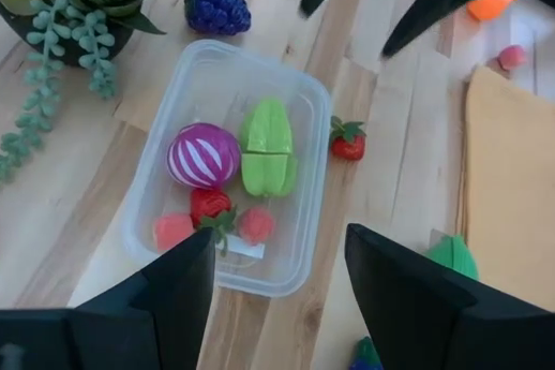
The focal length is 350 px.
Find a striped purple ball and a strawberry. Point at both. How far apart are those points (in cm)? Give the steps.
Striped purple ball: at (204, 151), depth ≈ 23.4 cm
Strawberry: at (348, 137), depth ≈ 30.0 cm
Difference in the image plane ≈ 11.8 cm
Depth difference = 30.0 - 23.4 = 6.6 cm
Distance = √(difference in the image plane² + depth difference²) = √(11.8² + 6.6²) = 13.5 cm
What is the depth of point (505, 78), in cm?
40.6
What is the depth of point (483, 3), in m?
0.445
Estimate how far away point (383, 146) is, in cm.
34.5
